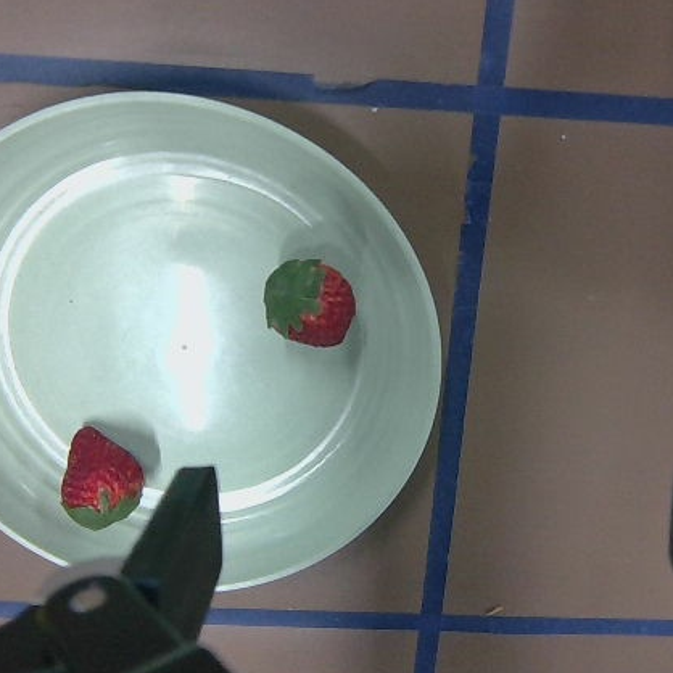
Q: Which horizontal direction does the strawberry at (x=309, y=301) take toward the plate at (x=89, y=261) in this image, right or left?
A: left
Q: If the goal is to close the gap to the strawberry at (x=309, y=301), should the gripper travel up or down in the image?
A: up
